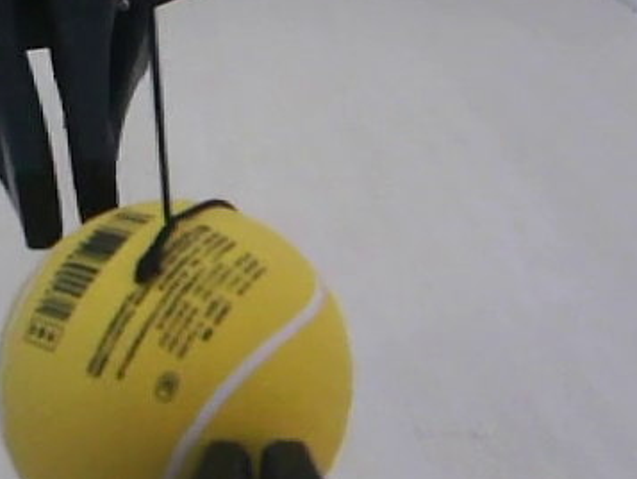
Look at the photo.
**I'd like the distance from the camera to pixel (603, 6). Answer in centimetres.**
approx. 80.3 centimetres

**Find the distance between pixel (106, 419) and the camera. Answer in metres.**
approx. 0.115 metres

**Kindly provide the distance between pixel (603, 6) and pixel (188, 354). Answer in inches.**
approx. 30.2 inches

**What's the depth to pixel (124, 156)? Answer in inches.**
approx. 22.2 inches

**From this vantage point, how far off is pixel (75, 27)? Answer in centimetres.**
approx. 16.1 centimetres

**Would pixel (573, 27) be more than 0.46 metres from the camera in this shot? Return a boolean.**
true

